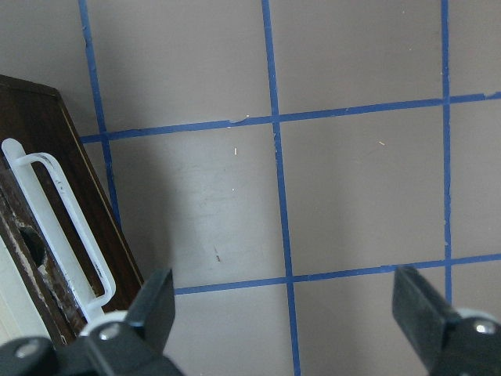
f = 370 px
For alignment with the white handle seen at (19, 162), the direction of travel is left.
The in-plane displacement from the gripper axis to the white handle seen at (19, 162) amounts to 235 mm to the left and 23 mm up.
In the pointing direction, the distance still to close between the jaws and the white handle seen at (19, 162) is 182 mm.
